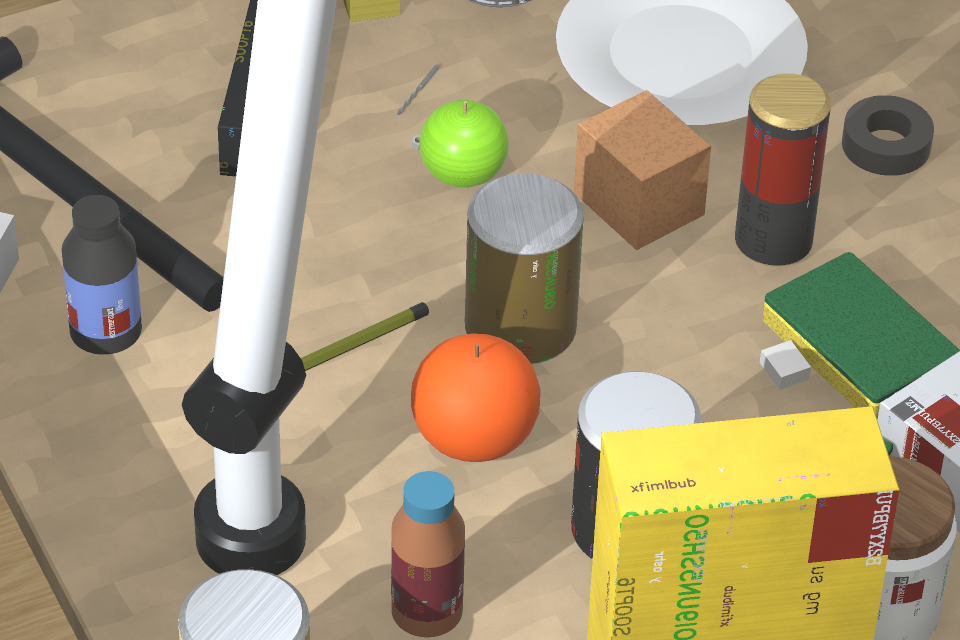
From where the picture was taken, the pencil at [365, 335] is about 2.1 meters away.
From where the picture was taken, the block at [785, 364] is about 2.1 meters away.
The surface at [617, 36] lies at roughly 2.4 meters from the camera.
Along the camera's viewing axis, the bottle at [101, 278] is 2.1 meters out.
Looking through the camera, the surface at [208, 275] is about 2.2 meters away.
